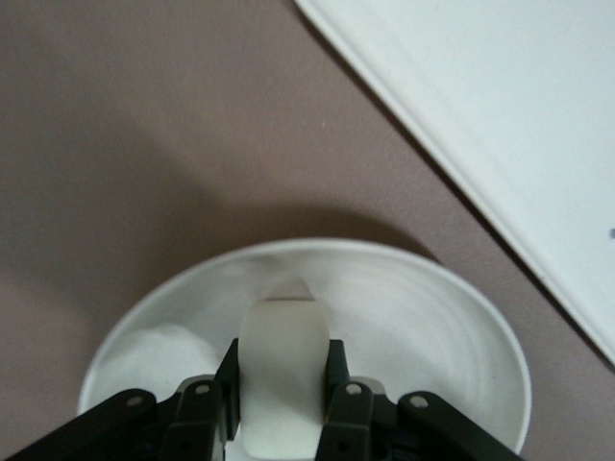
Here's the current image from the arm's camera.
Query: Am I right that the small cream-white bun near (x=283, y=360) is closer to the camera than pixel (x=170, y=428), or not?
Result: No.
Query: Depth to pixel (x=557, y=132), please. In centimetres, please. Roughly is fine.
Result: 14 cm.
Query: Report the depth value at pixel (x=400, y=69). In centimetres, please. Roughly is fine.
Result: 13 cm.
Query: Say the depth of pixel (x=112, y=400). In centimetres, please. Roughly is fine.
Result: 11 cm.
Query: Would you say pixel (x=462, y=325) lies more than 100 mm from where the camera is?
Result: Yes.
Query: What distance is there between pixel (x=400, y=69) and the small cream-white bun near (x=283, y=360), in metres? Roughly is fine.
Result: 0.11 m.
